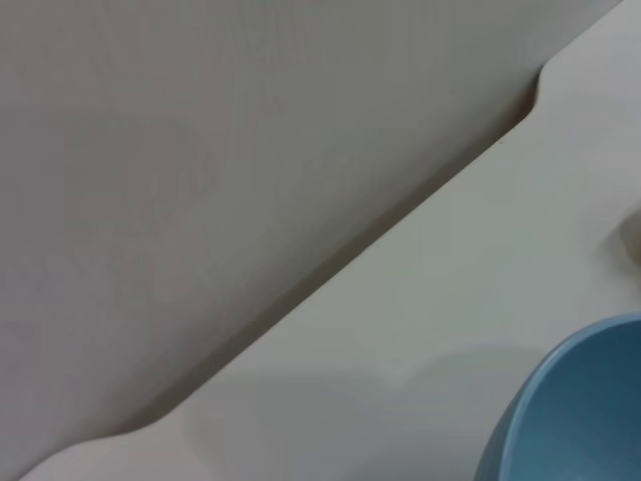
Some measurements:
1. The grey wall seen at (x=199, y=149) is how far from the camera?
[A] 0.472 m
[B] 0.144 m
[C] 0.079 m
[D] 0.260 m
[D] 0.260 m
2. Report the depth value at the point at (x=456, y=287).
[A] 0.353 m
[B] 0.740 m
[A] 0.353 m
3. Please give distance of the grey wall seen at (x=199, y=149) from the point at (x=326, y=54).
[A] 0.073 m
[B] 0.143 m
[A] 0.073 m
